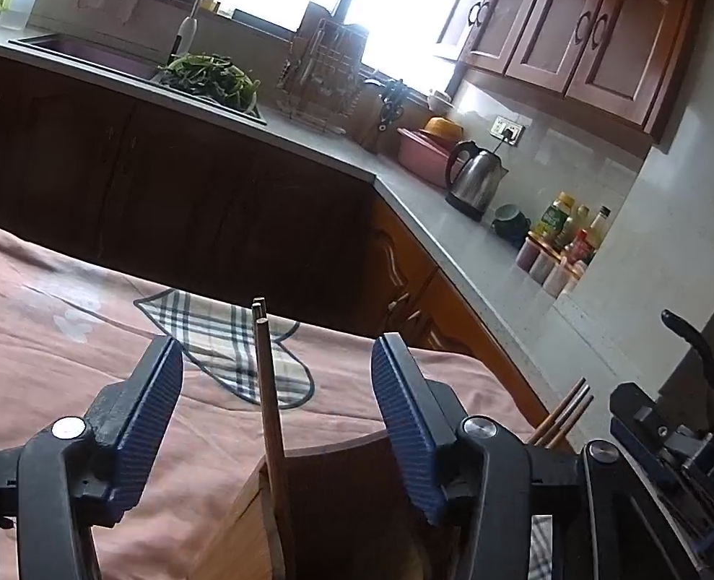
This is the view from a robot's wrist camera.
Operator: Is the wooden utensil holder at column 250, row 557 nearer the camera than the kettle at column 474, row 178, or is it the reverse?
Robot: The wooden utensil holder
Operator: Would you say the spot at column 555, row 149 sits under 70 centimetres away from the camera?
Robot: No
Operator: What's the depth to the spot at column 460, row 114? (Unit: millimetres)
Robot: Roughly 1906 millimetres
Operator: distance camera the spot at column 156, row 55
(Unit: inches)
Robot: Roughly 52.4 inches
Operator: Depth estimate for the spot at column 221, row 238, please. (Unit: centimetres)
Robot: Roughly 127.6 centimetres
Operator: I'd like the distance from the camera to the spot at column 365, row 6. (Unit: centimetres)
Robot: Roughly 167.3 centimetres
